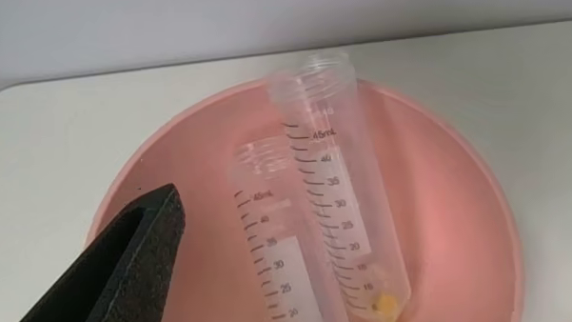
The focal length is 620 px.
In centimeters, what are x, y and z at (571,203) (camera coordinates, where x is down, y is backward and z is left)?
(2.0, -27.6, -13.6)

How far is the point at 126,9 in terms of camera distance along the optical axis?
29.8cm

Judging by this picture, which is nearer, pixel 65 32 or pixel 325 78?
pixel 325 78

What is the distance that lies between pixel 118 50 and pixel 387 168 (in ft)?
0.503

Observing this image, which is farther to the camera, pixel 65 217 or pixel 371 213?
pixel 65 217

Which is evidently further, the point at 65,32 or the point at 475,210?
the point at 65,32

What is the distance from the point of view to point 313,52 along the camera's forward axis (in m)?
0.331

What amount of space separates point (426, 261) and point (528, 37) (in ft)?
0.470

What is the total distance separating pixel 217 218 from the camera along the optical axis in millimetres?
267

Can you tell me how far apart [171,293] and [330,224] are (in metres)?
0.073

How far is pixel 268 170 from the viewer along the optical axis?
10.35 inches

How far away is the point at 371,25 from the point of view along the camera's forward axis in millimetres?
318

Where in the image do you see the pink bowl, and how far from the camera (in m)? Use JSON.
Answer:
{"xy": [442, 171], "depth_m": 0.230}

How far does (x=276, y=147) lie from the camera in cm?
25.8

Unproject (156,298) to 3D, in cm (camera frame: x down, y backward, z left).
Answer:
(2.4, -10.9, 2.2)

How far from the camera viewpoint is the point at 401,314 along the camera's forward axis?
0.258 m

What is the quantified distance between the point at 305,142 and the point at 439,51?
10.8 cm

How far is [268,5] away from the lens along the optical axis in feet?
0.987
